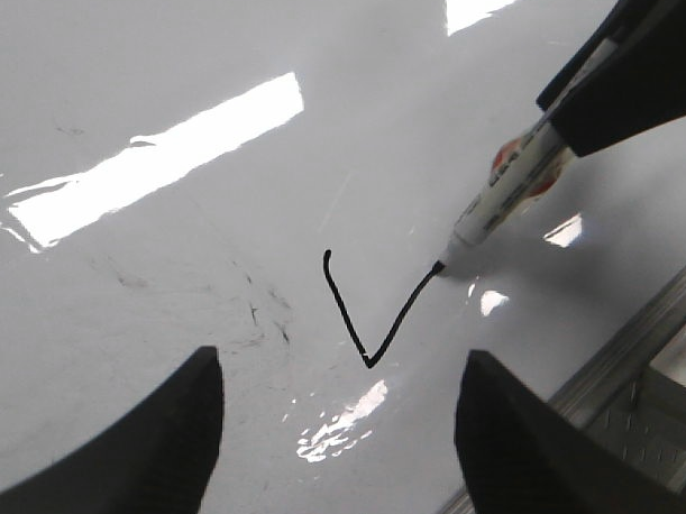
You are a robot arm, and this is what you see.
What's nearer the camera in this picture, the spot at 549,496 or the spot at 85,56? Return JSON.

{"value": "spot at 549,496"}

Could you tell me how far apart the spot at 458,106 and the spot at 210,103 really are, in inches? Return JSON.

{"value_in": 5.2}

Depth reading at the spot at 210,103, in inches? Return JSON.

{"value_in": 10.0}

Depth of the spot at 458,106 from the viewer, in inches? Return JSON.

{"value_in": 11.7}

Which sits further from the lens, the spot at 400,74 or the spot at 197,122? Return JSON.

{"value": "spot at 400,74"}

